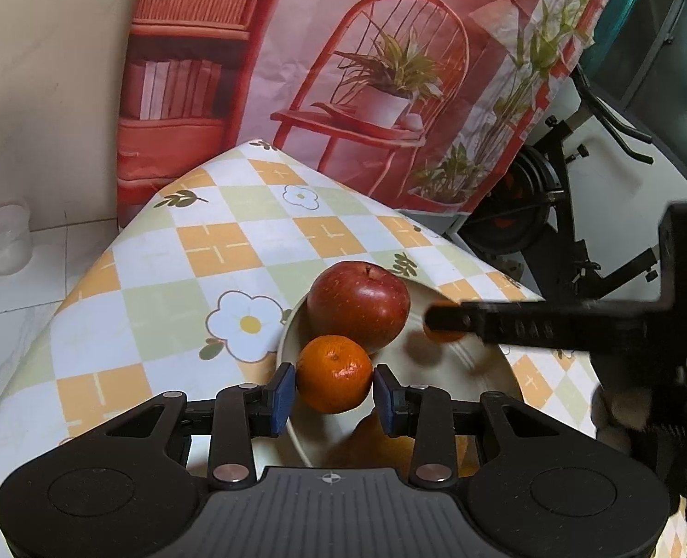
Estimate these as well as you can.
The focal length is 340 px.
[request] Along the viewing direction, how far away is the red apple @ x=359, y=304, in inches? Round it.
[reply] Looks like 7 in.
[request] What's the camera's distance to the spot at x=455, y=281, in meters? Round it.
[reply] Depth: 0.37 m.
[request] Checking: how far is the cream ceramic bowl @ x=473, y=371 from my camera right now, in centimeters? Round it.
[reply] 26 cm or so.
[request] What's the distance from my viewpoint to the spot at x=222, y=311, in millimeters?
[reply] Approximately 217 mm.
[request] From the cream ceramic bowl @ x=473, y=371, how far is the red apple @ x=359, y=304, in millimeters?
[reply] It comes to 139 mm.
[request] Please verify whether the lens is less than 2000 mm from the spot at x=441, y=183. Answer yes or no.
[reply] Yes.
